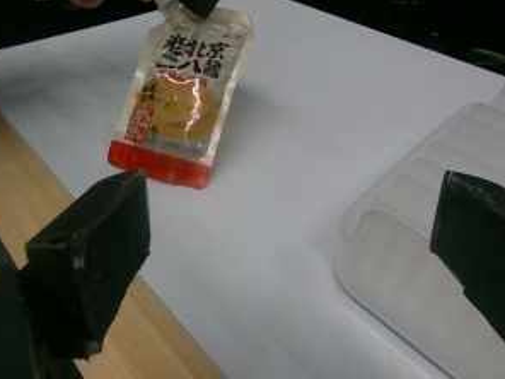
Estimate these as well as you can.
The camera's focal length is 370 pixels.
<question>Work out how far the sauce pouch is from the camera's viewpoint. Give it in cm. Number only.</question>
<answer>31.8</answer>
